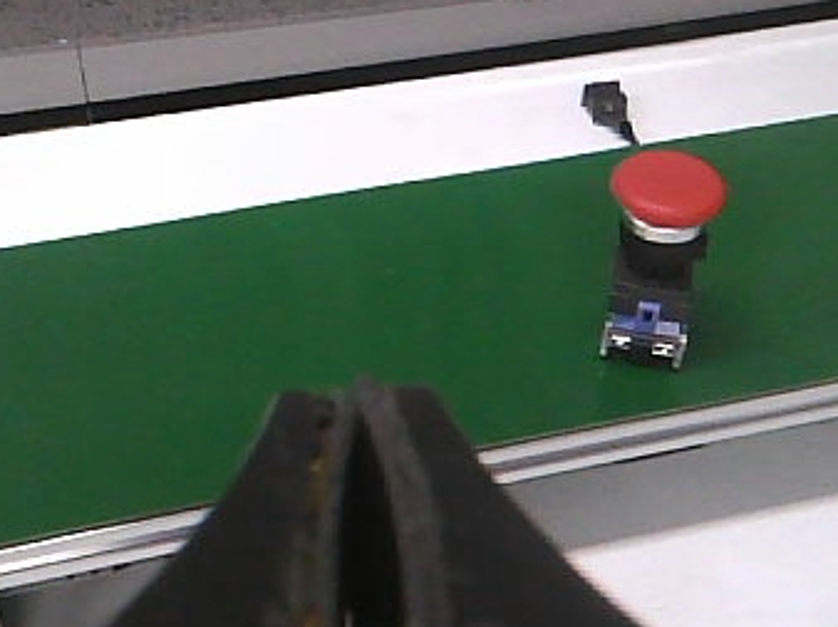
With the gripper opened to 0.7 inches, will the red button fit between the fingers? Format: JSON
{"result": false}
